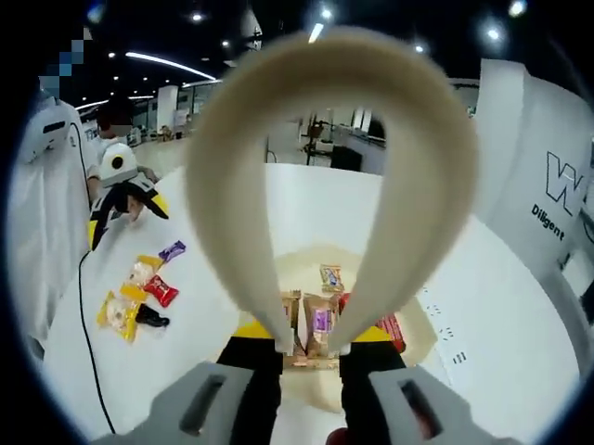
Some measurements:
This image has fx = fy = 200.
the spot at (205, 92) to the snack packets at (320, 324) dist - 249.9 in
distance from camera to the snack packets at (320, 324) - 6.5 in
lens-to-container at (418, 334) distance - 6.4 in
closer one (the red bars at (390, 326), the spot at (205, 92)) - the red bars at (390, 326)
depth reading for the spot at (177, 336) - 5.8 in
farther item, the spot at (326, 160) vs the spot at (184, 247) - the spot at (326, 160)
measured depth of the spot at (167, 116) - 154.8 in
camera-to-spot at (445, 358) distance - 6.0 in
